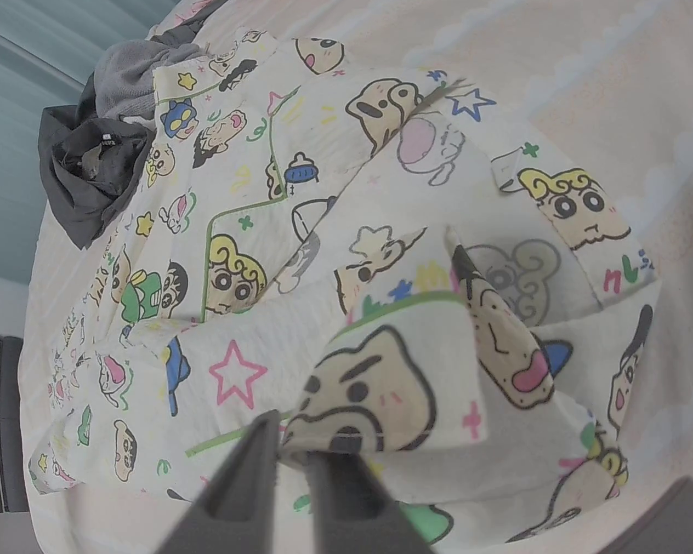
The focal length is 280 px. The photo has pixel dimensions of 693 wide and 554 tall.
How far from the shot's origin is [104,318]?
207 millimetres

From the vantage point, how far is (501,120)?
12.6 cm

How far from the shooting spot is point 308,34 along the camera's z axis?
204 mm

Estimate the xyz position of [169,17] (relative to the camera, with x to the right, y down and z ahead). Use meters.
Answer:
(-0.528, -0.858, 0.589)

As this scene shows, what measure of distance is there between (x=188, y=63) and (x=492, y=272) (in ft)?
1.123

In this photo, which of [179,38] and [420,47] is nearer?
[420,47]

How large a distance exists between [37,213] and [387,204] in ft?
7.165

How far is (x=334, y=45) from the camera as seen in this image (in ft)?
0.496

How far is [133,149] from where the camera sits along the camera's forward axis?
0.882 ft

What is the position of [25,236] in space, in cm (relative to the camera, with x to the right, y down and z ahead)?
(-212.6, -25.6, 112.6)

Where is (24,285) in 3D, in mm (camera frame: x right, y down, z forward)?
(-2477, 103, 1320)

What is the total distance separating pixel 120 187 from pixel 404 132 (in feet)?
1.088

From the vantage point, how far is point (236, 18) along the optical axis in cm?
30.5

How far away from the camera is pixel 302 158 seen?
0.495ft

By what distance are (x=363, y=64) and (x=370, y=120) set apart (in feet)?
0.160

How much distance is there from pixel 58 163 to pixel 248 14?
333 millimetres

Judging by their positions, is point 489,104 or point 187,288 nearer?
point 489,104

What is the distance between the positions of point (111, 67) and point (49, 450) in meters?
0.488

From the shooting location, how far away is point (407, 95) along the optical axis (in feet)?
0.439

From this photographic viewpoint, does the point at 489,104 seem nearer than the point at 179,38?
Yes

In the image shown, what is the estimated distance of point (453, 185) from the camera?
12.7 cm

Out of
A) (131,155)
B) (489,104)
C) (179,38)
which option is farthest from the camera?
(179,38)

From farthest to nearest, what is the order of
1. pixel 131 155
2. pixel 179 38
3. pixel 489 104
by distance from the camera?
pixel 179 38 > pixel 131 155 > pixel 489 104
